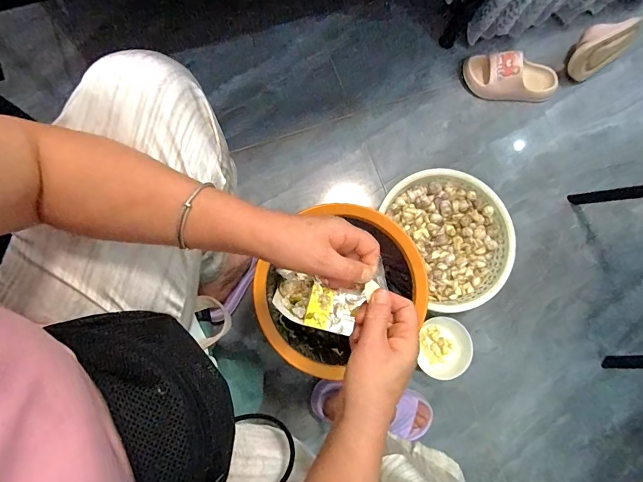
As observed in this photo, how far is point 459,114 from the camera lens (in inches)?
36.72

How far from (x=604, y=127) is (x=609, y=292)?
41.8cm

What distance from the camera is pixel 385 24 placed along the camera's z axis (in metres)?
0.956

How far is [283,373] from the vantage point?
2.647 ft

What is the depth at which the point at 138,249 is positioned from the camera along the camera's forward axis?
406mm

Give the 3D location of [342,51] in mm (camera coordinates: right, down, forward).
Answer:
(52, -475, 940)

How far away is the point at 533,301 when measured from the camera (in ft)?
2.804

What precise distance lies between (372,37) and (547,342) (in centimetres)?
83.8

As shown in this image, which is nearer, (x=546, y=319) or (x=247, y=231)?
(x=247, y=231)

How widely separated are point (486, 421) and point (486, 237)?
39.3cm

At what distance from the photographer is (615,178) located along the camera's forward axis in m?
0.928

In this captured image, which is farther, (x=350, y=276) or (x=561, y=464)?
(x=561, y=464)

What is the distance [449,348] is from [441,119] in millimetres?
544

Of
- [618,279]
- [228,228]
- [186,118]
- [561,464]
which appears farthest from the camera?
[618,279]

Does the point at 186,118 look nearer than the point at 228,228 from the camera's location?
No

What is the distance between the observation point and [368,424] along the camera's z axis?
31.4 cm

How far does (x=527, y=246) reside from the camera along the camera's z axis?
884 mm

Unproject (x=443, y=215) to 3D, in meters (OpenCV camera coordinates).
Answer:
(0.264, -0.056, 0.813)

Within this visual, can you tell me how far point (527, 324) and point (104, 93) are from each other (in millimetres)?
889

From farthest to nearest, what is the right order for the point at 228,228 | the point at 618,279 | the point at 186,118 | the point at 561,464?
the point at 618,279, the point at 561,464, the point at 186,118, the point at 228,228

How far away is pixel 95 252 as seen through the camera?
1.286 feet

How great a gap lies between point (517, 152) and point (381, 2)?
1.676 ft

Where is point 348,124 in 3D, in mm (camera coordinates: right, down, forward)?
(66, -278, 900)
